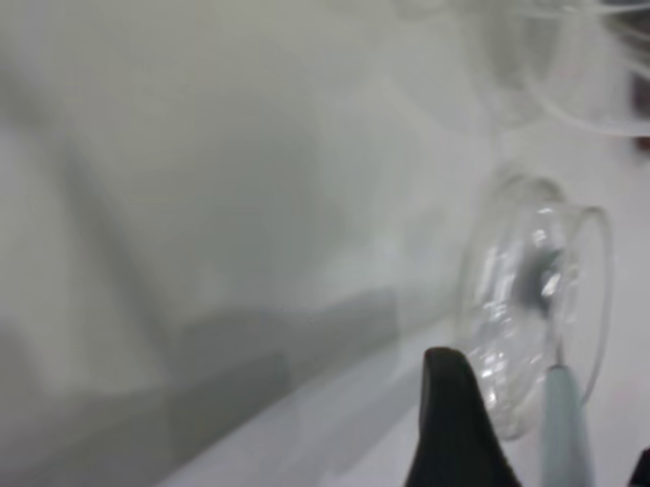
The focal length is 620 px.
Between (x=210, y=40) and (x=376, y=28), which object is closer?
(x=210, y=40)

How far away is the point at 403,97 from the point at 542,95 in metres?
0.093

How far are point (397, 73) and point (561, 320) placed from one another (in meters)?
0.164

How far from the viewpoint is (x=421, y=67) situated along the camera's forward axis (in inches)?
5.92

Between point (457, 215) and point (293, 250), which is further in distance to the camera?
point (457, 215)

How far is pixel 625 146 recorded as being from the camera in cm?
32.2

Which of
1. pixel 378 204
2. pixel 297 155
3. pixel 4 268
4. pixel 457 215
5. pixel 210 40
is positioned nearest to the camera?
pixel 4 268

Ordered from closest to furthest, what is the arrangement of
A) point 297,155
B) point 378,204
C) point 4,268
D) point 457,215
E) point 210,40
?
point 4,268, point 210,40, point 297,155, point 378,204, point 457,215

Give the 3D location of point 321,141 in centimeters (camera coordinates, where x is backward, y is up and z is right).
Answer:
(-12.3, 2.2, -0.2)

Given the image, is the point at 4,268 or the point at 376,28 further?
the point at 376,28

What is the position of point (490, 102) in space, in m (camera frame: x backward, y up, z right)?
(-0.184, 0.044, 0.046)

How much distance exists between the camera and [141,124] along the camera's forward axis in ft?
0.292

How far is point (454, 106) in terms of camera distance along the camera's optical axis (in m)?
0.166

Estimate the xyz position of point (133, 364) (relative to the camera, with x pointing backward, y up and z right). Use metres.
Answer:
(-0.094, -0.017, -0.030)

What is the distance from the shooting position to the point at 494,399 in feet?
0.697

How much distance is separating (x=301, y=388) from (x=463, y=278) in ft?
0.246

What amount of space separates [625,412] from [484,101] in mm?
303

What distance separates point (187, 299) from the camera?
10.0 centimetres

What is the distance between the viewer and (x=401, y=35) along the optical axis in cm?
14.1

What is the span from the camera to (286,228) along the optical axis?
0.386 ft

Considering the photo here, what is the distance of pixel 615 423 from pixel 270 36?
0.361m

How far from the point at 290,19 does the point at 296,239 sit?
0.040 m

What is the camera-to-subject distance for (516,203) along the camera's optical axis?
0.688 ft
